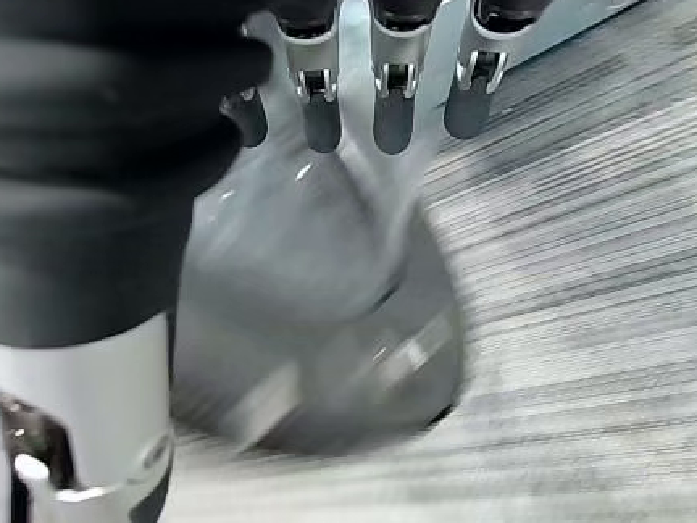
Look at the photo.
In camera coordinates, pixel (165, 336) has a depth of 0.070 m.
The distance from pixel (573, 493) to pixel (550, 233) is 0.298 m.
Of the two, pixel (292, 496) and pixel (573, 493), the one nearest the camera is pixel (573, 493).
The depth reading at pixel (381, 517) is 0.702 m.
